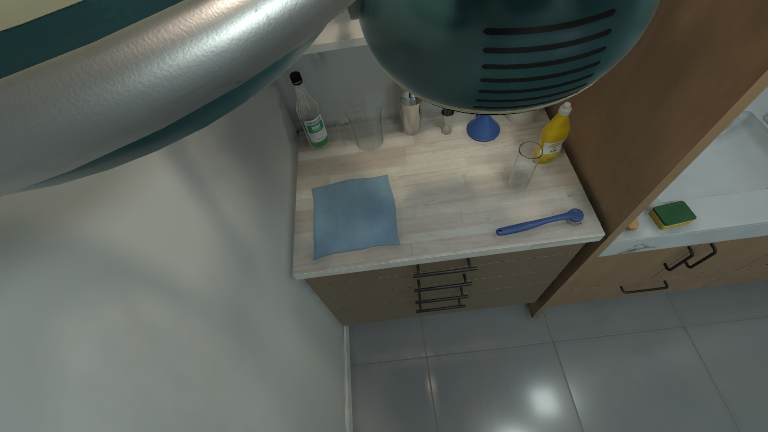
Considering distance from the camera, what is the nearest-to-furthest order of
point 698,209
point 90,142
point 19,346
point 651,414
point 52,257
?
point 90,142 → point 19,346 → point 52,257 → point 698,209 → point 651,414

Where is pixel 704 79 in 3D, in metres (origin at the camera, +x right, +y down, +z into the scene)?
(0.581, -0.247, 0.634)

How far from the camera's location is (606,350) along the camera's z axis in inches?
63.44

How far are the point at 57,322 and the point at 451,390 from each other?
1.56 meters

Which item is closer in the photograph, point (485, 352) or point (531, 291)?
point (531, 291)

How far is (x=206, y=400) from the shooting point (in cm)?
55.3

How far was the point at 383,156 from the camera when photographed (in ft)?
3.98

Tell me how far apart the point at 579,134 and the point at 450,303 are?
2.691ft

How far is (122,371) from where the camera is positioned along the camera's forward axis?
15.89 inches

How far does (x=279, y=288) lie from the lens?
933 millimetres

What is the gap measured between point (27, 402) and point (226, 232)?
0.41m

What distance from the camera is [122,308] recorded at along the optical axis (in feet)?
1.36

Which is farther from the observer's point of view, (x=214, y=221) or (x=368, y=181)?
(x=368, y=181)

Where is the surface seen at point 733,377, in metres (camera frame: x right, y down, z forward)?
(1.506, 0.696, 1.507)

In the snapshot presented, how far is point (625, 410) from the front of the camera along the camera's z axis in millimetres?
1486

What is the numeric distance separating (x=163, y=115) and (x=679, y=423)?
6.768 feet

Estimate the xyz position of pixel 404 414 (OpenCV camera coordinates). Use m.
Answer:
(0.092, 0.887, 1.563)

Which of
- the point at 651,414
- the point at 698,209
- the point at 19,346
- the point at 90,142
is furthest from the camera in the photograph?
the point at 651,414

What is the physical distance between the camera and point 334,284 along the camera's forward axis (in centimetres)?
119.0

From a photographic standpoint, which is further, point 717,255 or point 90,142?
point 717,255

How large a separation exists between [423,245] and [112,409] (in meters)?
0.77

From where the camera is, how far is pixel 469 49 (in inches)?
10.79

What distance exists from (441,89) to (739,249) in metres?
1.53
